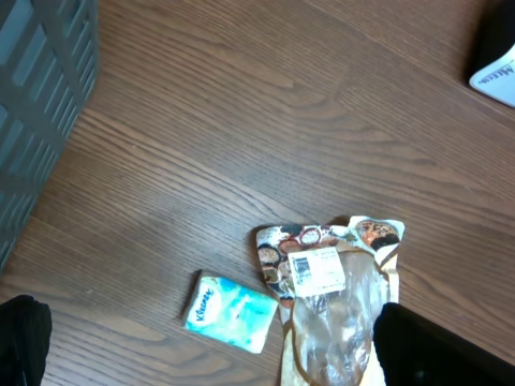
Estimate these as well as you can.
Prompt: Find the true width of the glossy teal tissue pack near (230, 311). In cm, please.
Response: 5.1 cm

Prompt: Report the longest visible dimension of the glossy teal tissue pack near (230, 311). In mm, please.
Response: 75 mm

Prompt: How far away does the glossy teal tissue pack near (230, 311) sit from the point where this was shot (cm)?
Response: 30.9 cm

